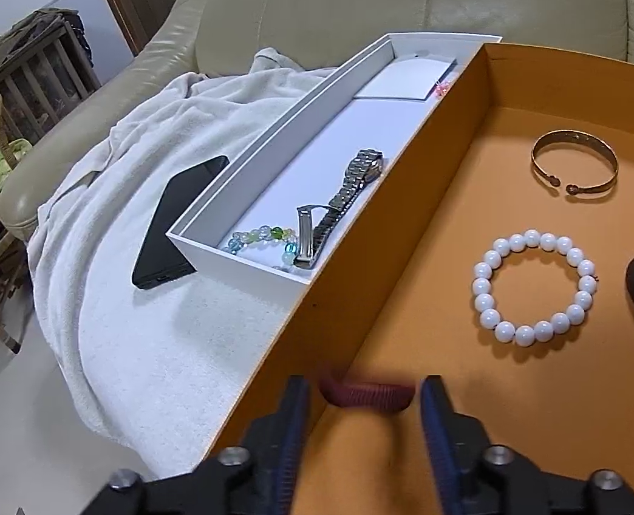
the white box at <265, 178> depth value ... 0.29 m
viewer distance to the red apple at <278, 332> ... not found
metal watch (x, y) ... <347, 199>
